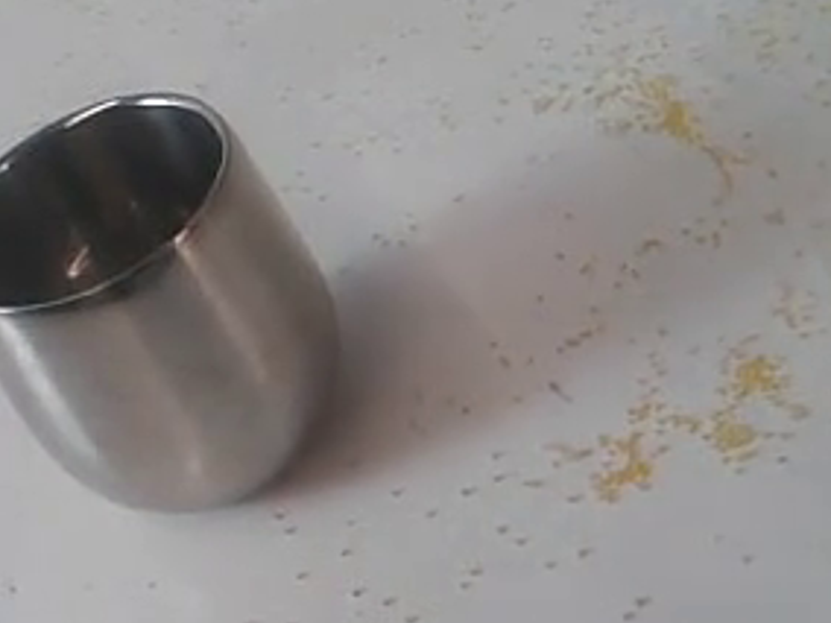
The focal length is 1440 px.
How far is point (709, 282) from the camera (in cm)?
32.4
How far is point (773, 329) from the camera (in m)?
0.31
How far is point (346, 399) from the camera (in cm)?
34.0
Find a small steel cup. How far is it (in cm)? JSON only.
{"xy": [136, 282], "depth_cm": 27.7}
